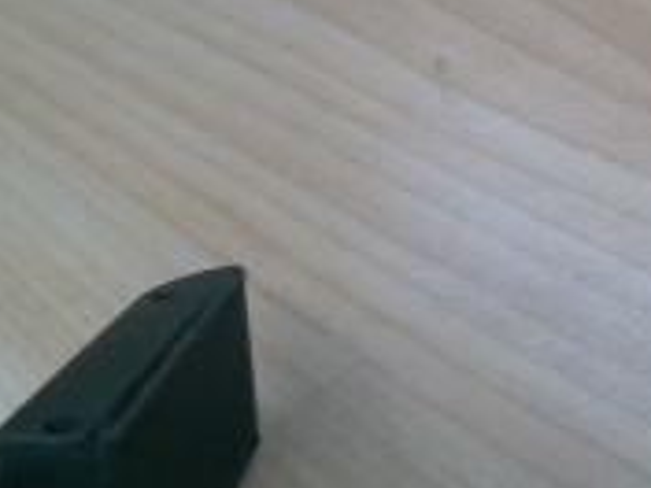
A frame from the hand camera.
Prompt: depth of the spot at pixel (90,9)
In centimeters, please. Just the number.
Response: 15.3

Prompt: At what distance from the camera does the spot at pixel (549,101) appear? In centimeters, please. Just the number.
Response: 12.6

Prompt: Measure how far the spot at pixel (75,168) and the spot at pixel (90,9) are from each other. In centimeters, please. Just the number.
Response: 3.5

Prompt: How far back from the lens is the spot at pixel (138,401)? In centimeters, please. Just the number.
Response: 6.9

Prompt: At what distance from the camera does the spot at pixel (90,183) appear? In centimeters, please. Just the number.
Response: 13.3

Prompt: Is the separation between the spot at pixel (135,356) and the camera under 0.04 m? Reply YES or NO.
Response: NO.

